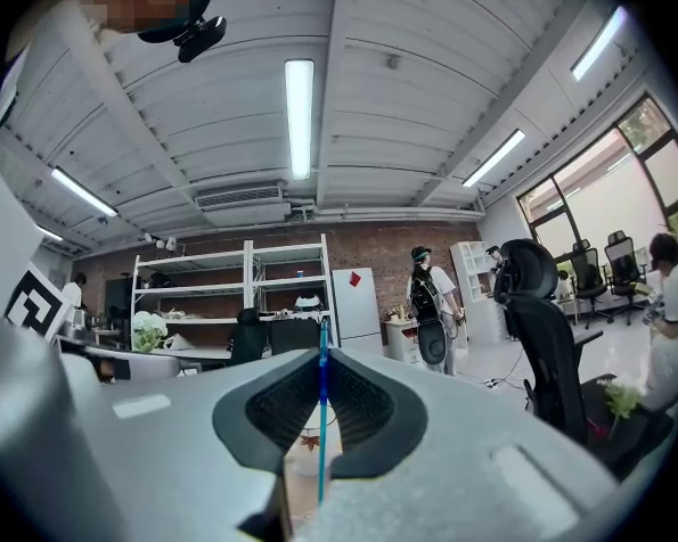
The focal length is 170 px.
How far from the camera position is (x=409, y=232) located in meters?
3.122

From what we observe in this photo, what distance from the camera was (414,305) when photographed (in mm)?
1683

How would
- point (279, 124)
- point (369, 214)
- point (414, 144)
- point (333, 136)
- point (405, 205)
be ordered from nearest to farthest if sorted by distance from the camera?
point (279, 124) < point (333, 136) < point (414, 144) < point (369, 214) < point (405, 205)

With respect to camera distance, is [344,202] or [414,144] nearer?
[414,144]

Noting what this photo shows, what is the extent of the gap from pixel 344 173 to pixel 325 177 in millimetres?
383

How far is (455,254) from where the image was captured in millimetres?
2984

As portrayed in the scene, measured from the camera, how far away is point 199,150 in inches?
52.89

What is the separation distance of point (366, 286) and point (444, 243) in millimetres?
2256

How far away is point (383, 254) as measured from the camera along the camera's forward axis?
2.919 m

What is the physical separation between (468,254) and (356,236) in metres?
2.202

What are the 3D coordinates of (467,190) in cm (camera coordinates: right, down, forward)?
(260.9, -157.7, 284.0)

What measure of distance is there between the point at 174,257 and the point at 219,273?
0.736 m

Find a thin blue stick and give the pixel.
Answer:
[323, 433]

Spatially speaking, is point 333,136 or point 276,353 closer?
point 276,353

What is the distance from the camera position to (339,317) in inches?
77.17

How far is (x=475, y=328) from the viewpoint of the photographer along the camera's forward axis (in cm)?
253.1

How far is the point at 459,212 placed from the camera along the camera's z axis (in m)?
2.971

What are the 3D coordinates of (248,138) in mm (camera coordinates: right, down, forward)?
(-951, -1436, 1415)
